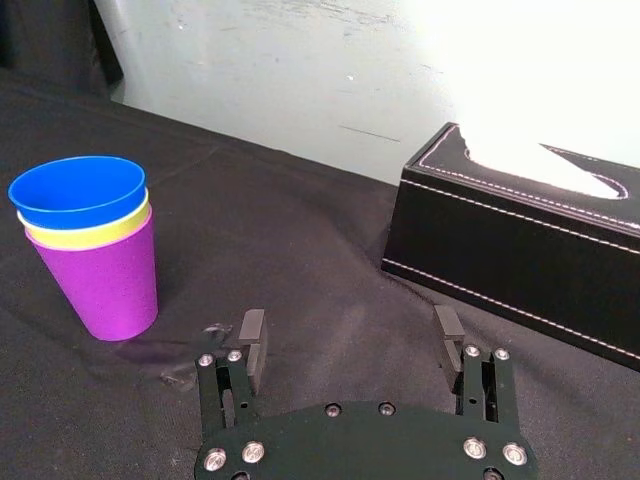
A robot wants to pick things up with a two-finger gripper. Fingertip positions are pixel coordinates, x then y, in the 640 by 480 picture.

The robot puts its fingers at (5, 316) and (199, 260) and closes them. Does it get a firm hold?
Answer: No

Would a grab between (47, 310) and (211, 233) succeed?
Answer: No

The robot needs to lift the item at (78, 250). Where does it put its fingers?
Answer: [[2, 247], [170, 210]]

